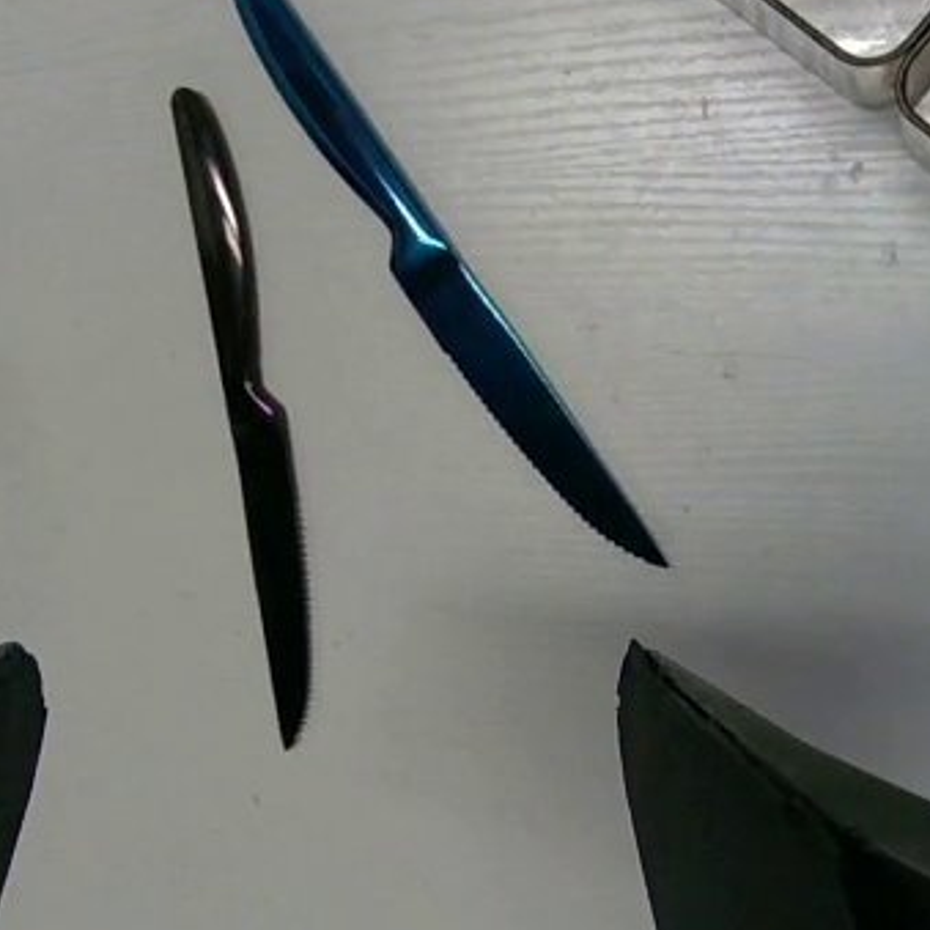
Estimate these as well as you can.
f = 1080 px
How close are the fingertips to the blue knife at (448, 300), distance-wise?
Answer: About 18.9 centimetres straight-line.
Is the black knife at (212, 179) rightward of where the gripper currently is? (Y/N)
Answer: N.
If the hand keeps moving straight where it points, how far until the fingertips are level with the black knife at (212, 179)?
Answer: 22.1 centimetres ahead.
